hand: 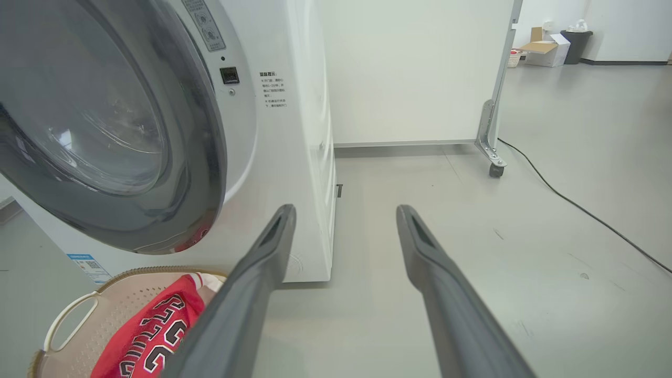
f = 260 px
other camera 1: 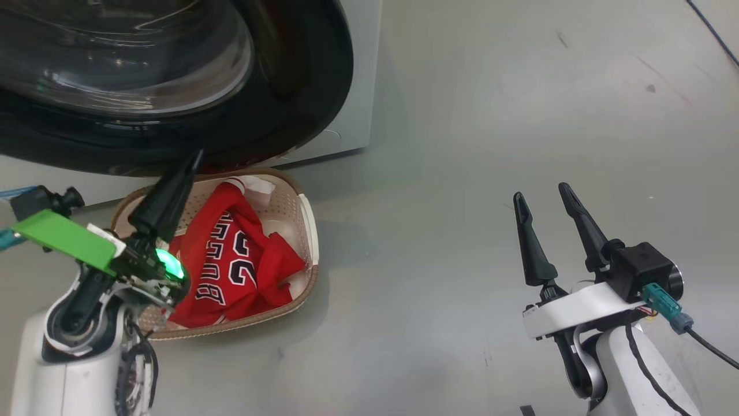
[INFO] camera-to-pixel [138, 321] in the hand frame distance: 38.6 centimeters.
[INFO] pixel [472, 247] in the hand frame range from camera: 63.9 centimeters.
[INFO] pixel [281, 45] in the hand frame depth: 29.6 centimeters.
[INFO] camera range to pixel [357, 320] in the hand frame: 51.4 centimeters.
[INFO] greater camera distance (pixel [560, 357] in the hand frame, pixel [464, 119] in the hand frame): Pixel [464, 119] in the hand frame.
